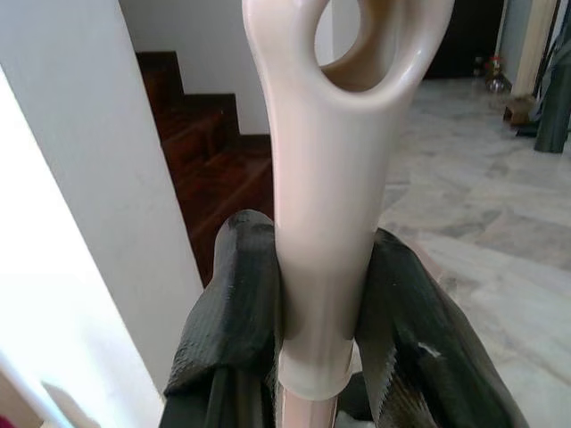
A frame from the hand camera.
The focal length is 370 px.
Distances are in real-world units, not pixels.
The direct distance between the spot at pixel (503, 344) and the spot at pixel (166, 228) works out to 93 centimeters.
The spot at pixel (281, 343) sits 8 centimeters from the camera.
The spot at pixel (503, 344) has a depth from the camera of 95 centimeters.
